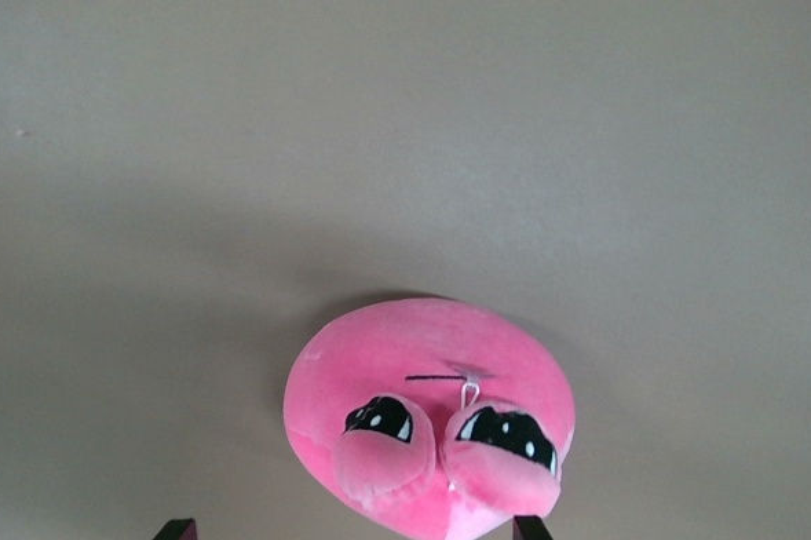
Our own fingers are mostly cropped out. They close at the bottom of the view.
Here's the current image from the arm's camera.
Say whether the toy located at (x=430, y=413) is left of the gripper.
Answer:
Nope.
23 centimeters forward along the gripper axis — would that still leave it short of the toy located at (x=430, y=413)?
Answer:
Nope.
